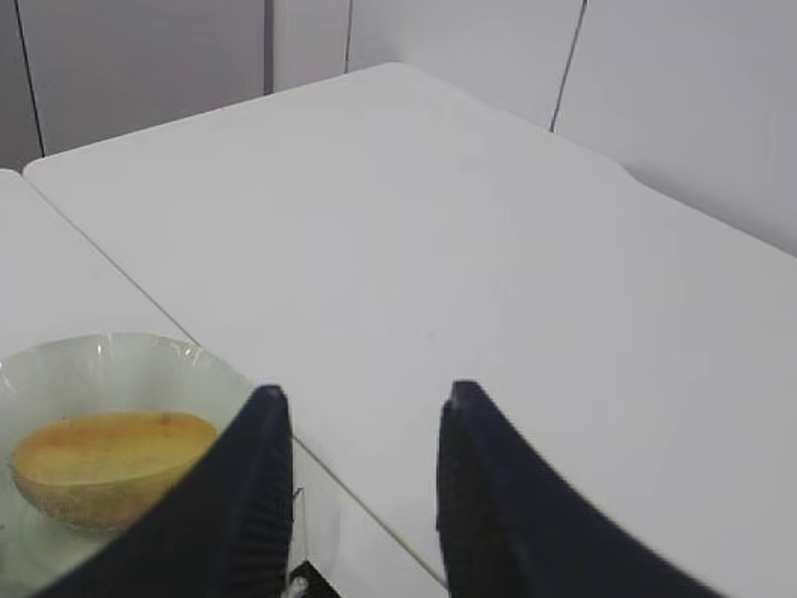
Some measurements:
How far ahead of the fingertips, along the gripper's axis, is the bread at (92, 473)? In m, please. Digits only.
0.245
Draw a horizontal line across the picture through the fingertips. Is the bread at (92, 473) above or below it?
below
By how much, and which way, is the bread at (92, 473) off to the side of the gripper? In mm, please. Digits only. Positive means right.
-153
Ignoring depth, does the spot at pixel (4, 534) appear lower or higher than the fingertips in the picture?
lower
